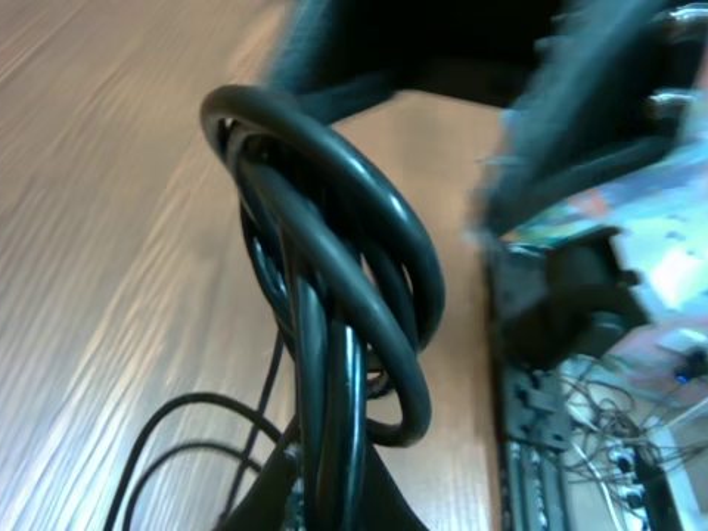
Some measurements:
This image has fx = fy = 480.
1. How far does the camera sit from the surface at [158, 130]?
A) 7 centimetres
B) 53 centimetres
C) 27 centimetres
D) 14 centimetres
B
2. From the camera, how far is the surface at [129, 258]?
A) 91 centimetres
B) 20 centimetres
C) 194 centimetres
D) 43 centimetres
D
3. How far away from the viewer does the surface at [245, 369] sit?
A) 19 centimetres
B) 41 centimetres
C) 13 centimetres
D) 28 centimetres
B
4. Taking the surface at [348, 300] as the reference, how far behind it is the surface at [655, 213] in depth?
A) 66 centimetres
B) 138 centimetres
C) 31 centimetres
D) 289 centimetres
C
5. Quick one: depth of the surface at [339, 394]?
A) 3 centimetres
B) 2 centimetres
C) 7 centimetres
C
